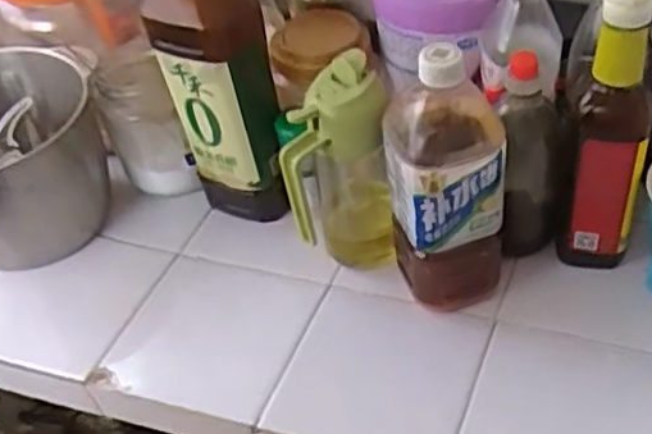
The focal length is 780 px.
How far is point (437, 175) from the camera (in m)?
0.559
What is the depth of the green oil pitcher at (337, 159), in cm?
64.8
